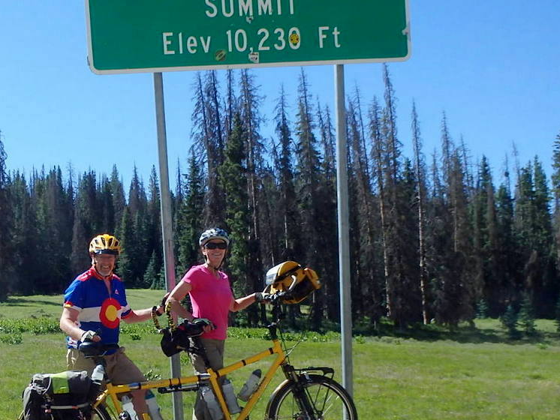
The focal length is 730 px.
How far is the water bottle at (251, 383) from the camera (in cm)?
585.2
